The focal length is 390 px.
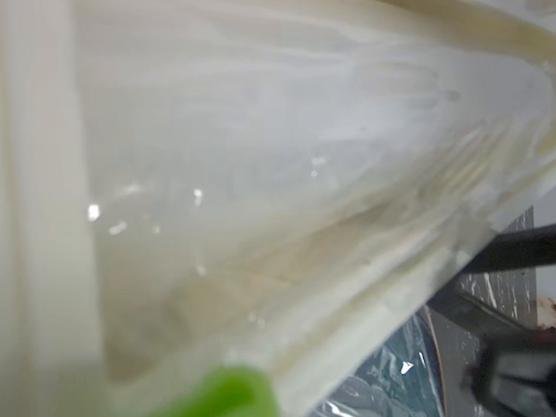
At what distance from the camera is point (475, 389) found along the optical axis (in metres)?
0.100

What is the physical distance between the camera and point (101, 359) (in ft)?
0.324

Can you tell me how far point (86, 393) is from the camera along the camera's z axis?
0.076m

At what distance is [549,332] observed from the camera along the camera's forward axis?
0.101m
